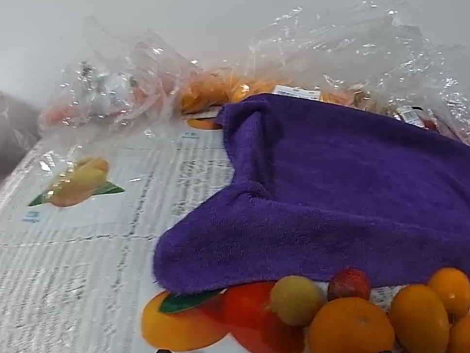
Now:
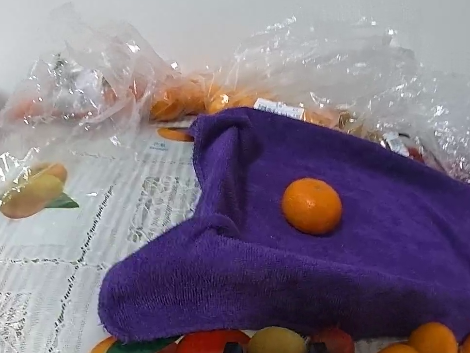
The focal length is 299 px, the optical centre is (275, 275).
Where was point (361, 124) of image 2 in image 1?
[375, 100]
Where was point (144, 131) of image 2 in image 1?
[174, 123]
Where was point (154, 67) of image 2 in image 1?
[180, 65]
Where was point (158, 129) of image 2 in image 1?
[187, 121]
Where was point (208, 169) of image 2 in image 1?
[238, 149]
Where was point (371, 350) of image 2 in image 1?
[393, 293]
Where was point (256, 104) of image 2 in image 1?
[275, 90]
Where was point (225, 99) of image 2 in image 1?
[245, 88]
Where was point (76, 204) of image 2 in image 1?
[122, 189]
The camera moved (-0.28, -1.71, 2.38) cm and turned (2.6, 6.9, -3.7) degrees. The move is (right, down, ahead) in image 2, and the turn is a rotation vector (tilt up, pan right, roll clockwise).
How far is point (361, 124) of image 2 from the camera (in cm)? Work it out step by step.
In image 1: (375, 100)
Lens distortion: too large to triangulate
Estimated depth ≈ 33.0 cm
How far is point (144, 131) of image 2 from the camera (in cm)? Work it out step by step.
In image 1: (174, 123)
Lens distortion: too large to triangulate
Estimated depth ≈ 25.1 cm
